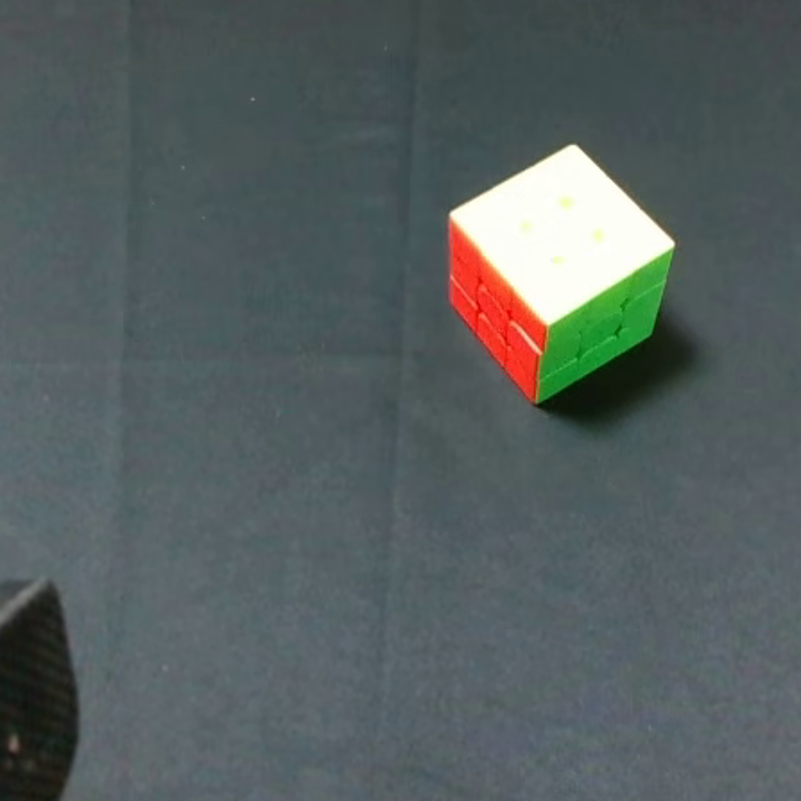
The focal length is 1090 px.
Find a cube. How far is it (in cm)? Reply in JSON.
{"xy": [559, 275], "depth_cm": 36.1}
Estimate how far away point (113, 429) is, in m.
0.388
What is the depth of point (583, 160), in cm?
38.5
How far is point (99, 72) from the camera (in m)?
0.477
